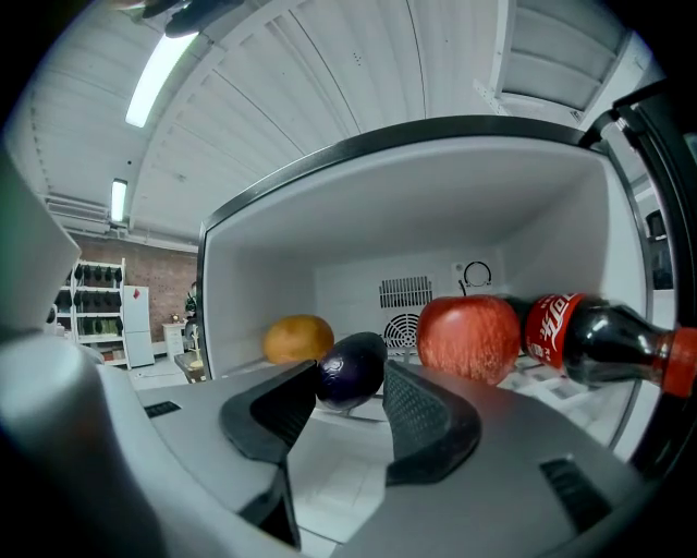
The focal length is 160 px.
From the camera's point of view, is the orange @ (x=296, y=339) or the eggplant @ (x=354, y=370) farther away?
The orange is deeper.
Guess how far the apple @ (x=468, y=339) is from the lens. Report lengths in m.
About 0.080 meters.
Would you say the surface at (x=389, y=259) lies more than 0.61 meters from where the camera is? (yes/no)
no
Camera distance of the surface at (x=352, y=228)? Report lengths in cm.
The surface at (x=352, y=228) sits about 16.6 centimeters away.
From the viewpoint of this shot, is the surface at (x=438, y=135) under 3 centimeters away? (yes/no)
no
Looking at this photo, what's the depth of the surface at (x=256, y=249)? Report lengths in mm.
189 millimeters.
